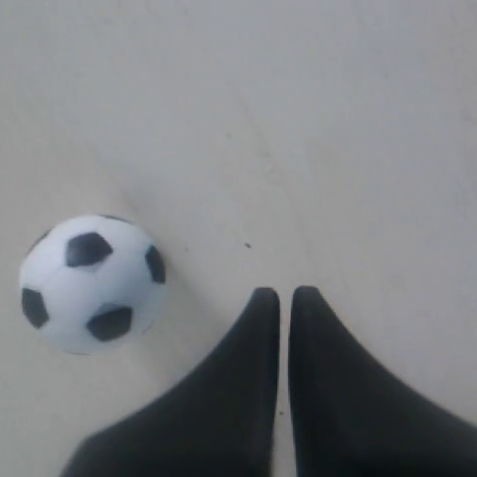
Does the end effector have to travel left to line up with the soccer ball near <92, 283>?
yes
